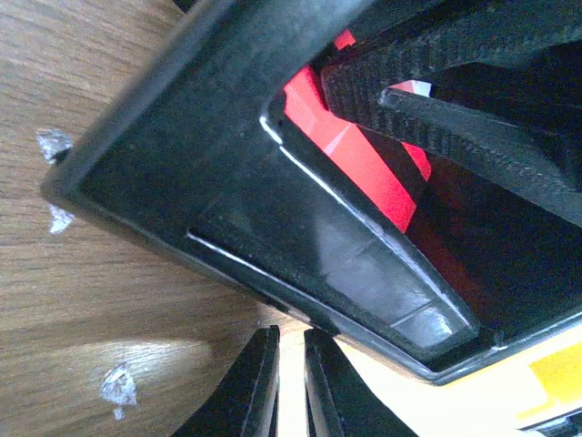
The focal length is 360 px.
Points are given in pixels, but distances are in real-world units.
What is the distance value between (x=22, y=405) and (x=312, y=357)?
0.054m

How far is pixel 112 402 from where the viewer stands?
0.238 feet

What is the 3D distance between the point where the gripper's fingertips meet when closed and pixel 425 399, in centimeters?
12.0

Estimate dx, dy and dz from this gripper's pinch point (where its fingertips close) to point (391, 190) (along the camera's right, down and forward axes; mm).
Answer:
(35, -45, 30)

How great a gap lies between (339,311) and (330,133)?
0.050 metres

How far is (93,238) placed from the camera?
70 mm

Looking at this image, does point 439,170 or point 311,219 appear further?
point 439,170

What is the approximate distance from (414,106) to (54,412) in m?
0.100

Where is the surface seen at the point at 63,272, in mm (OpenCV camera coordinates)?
(-43, 9, 66)

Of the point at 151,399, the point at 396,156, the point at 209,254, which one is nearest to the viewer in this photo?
the point at 209,254

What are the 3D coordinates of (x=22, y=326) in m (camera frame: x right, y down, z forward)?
(-0.047, 0.018, 0.062)

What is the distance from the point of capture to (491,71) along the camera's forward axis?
3.95 inches

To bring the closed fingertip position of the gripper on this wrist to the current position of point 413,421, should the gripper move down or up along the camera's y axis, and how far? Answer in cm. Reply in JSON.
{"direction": "down", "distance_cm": 6.3}

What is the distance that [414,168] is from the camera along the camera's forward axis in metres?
0.130

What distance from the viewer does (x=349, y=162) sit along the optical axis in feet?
0.351

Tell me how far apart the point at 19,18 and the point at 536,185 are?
0.355ft

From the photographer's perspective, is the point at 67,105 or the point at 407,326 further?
the point at 407,326

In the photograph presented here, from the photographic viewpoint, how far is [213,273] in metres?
0.061

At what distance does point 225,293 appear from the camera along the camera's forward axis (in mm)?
93

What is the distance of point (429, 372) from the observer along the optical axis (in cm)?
10.0

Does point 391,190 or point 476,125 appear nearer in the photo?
point 476,125

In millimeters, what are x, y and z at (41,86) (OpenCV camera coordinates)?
(-45, -24, 64)

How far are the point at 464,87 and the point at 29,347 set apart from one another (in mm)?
124

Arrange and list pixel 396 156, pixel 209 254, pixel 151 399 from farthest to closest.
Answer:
pixel 396 156 → pixel 151 399 → pixel 209 254

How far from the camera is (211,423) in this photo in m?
0.053

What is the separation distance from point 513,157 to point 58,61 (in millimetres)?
95

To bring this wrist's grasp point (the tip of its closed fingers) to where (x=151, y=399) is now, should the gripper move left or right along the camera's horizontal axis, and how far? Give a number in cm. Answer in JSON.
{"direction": "left", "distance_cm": 3.1}
